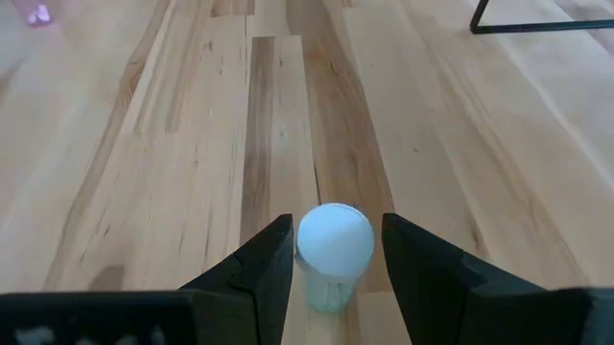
**Question:** Gripper needs to face the pink bottle at 35,19. What's the shift across and up/down?
**Answer:** 26.9 cm to the left and 9.0 cm up.

**Question:** lateral offset of the white cap at 336,244 from the gripper fingers?
**Answer:** It's 0.3 cm to the left.

**Question:** What is the forward (approach-axis) distance from the jaw tips to the pink bottle at 35,19?
**Answer:** 22.0 cm.

